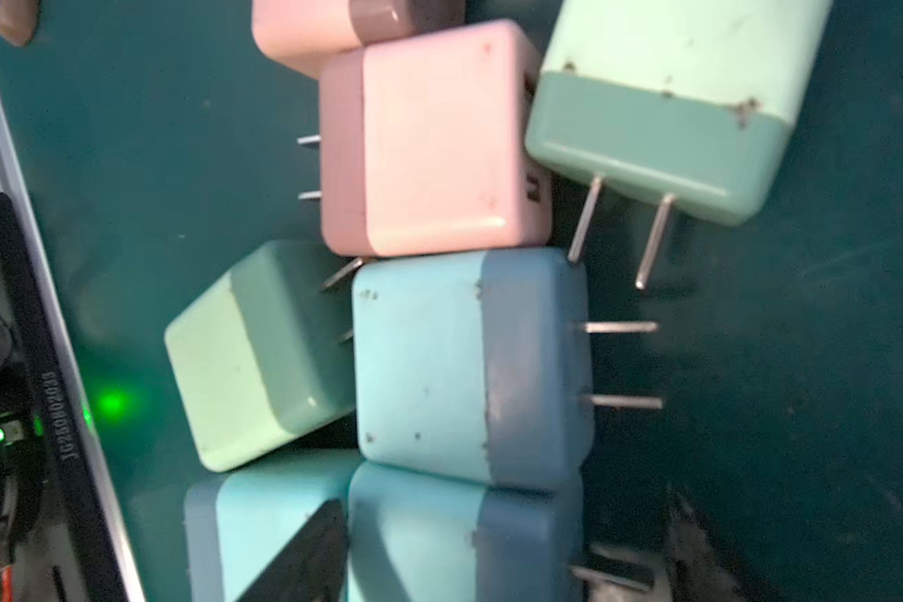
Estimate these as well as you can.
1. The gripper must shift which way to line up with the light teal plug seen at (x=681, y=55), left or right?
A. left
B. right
B.
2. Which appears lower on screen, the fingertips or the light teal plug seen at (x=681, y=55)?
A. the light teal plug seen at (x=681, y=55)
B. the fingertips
B.
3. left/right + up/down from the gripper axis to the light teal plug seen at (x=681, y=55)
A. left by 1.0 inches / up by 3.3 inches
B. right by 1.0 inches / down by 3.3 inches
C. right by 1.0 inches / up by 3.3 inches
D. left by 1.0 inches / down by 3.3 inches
C.
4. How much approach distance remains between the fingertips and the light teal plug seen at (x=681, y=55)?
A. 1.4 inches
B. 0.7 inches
B.
